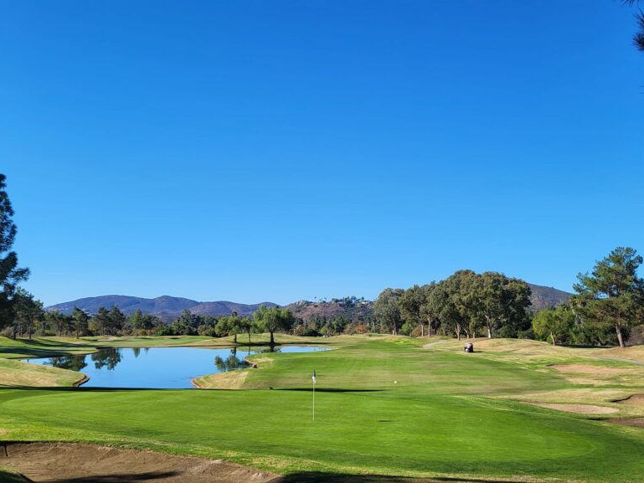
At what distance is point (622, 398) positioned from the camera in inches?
1127

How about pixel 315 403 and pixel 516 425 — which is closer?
pixel 516 425

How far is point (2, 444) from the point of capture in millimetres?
14575

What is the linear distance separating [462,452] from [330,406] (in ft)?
28.5

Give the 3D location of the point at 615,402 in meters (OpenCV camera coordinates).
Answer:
(16.81, 9.19, 28.00)

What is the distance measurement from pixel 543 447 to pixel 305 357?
153ft

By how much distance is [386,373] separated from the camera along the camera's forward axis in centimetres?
4576

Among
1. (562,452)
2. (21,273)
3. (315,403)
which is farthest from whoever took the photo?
(21,273)

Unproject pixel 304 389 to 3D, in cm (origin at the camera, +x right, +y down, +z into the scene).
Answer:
(-125, 1060, 3480)

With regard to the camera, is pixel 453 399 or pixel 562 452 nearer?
pixel 562 452

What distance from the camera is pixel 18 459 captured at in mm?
13711

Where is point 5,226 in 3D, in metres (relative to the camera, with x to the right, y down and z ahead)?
(-24.54, -1.18, 37.45)

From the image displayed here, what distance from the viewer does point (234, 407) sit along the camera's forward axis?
2113 centimetres

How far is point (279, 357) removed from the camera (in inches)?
2439

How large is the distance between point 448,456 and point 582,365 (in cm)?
4170

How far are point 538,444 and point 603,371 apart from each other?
109 ft

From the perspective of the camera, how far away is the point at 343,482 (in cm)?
1001

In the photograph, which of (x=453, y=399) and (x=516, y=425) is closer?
(x=516, y=425)

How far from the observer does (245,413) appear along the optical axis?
19.7m

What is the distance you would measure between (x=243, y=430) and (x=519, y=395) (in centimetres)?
2246

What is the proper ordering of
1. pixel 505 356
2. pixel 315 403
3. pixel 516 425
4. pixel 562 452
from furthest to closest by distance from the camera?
pixel 505 356 → pixel 315 403 → pixel 516 425 → pixel 562 452

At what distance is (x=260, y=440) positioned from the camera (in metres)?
14.8

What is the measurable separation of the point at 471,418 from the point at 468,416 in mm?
382
